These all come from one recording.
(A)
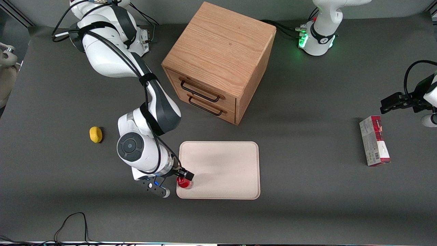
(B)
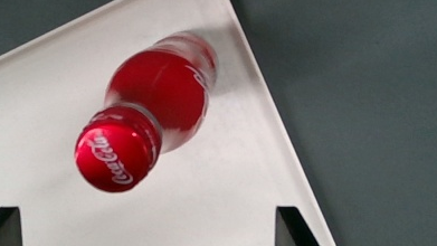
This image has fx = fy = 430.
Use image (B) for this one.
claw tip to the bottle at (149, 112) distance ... 4 centimeters.
